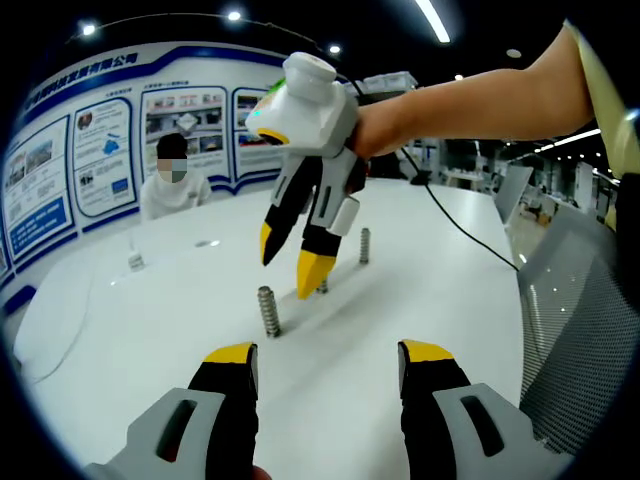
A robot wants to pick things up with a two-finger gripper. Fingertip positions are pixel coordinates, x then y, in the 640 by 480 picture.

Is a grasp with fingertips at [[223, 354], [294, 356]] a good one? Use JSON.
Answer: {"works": false, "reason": "misses"}

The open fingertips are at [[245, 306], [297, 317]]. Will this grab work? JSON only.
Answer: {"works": true}

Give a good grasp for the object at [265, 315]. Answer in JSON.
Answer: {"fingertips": [[252, 317], [287, 310]]}

